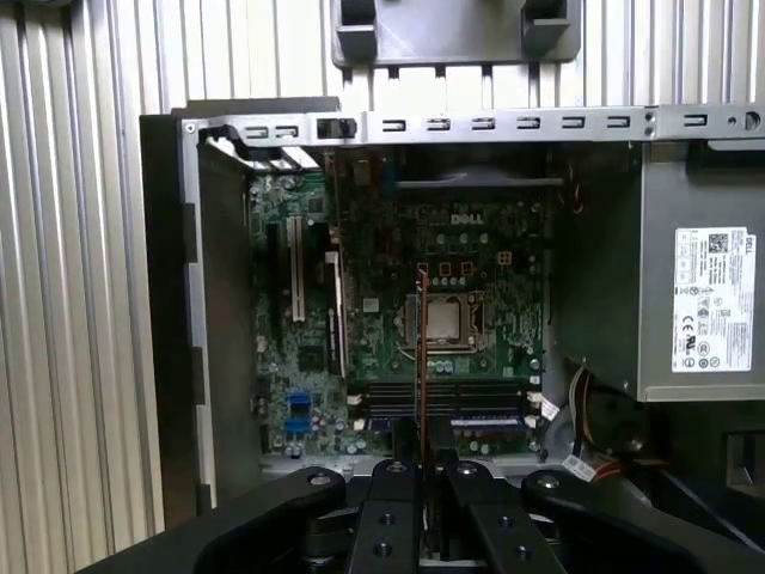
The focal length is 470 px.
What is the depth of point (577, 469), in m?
0.38
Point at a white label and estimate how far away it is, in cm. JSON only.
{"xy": [715, 257], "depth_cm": 25.0}
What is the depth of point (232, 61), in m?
0.40
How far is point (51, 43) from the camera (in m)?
0.40
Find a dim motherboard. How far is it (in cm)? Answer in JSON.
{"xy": [314, 377], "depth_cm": 40.6}
